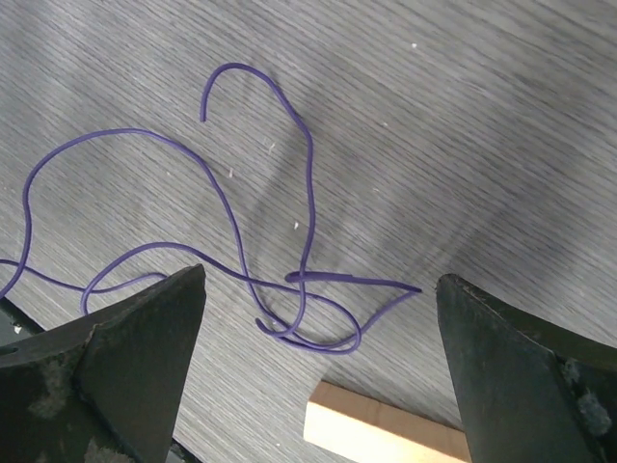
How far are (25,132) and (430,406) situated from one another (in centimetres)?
23.5

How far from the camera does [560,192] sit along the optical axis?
4.97 inches

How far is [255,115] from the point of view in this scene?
0.160 meters

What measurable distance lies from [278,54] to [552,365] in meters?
0.128

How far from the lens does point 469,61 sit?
125 millimetres

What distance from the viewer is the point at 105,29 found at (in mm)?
175

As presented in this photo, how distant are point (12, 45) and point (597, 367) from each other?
0.832ft

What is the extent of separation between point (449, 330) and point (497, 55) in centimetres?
8.6

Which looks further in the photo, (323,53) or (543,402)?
(323,53)

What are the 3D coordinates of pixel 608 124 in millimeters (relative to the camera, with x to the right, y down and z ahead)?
(87, -31, 115)

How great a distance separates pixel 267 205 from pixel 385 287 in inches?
2.27

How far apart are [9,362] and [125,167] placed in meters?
0.144

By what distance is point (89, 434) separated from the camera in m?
0.081

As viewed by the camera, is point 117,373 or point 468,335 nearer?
point 117,373

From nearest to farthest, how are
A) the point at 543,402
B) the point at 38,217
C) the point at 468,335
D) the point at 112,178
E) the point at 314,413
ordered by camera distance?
the point at 543,402, the point at 468,335, the point at 314,413, the point at 112,178, the point at 38,217

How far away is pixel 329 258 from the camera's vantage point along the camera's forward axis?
168 millimetres

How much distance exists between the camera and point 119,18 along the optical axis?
171 mm

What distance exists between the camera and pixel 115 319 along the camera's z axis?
0.317ft

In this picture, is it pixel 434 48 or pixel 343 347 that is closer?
pixel 434 48

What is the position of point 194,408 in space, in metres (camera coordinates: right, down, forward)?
(-0.064, 0.100, 0.237)

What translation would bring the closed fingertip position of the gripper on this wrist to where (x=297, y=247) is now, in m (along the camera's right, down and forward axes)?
(-0.008, -0.011, 0.023)

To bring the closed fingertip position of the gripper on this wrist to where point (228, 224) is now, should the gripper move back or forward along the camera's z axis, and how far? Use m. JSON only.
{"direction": "forward", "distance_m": 0.034}

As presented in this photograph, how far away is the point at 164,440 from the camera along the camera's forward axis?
0.117m

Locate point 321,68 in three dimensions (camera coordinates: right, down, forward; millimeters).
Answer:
(5, -56, 144)

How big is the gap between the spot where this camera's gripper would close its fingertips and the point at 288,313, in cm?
4.4

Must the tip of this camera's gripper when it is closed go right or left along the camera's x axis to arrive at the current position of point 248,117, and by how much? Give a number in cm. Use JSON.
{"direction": "left", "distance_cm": 2.6}

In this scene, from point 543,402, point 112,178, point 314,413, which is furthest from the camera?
point 112,178
